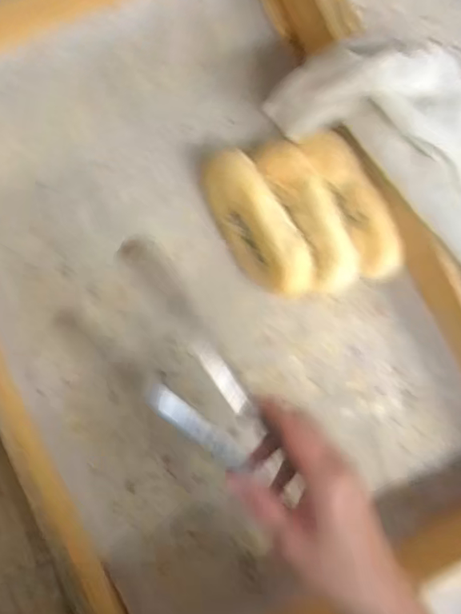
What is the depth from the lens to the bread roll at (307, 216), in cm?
47.1
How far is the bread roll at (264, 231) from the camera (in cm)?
46.6
